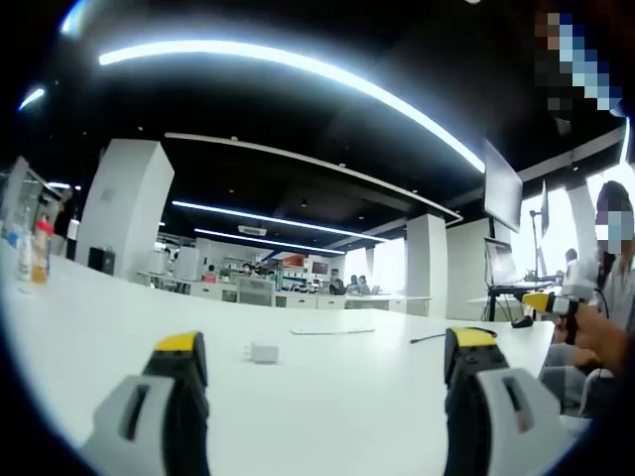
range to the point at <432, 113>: 2.01 metres.
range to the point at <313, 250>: 6.09 metres.
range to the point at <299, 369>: 0.32 metres.
